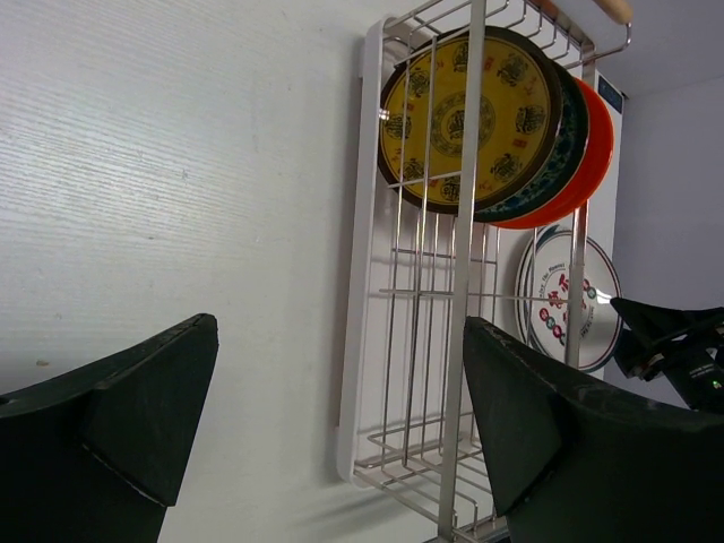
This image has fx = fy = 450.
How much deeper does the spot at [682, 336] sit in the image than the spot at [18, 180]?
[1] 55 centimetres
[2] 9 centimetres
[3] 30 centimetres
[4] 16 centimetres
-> [3] 30 centimetres
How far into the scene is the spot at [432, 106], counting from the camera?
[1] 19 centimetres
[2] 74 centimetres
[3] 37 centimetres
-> [3] 37 centimetres
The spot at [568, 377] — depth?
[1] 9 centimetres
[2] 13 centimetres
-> [1] 9 centimetres
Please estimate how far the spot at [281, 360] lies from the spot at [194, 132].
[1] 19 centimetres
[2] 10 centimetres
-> [1] 19 centimetres
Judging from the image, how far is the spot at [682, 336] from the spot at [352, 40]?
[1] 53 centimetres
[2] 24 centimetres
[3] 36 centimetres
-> [1] 53 centimetres
